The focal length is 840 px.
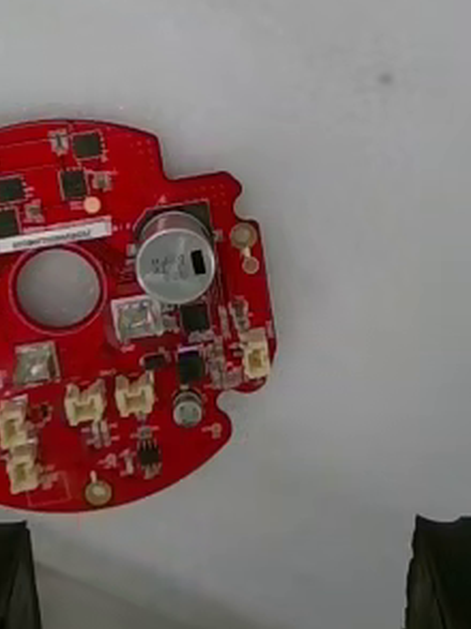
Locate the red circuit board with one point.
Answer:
[56,311]

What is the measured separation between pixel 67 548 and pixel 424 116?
140 mm

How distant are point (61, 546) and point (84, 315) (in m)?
0.069

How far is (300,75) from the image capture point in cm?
17.6

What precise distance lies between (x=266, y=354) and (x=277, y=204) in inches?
1.33

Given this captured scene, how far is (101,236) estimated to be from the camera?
0.602ft

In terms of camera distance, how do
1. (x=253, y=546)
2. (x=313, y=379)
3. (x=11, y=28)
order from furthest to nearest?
(x=253, y=546) → (x=313, y=379) → (x=11, y=28)

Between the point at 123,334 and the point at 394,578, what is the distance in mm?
108

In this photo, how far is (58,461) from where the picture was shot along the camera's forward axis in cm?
20.1

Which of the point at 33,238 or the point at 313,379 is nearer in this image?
the point at 33,238

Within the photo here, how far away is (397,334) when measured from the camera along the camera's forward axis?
209mm

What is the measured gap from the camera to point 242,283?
0.624ft

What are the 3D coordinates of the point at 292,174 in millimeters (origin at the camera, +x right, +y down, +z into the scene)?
(13, -32, 187)

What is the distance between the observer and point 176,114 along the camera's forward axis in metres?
0.177

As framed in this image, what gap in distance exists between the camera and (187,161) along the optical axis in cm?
18.3

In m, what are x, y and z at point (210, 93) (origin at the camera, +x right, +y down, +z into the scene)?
(-0.005, -0.047, 0.176)

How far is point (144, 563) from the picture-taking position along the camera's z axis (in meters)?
0.233

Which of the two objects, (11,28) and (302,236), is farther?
(302,236)
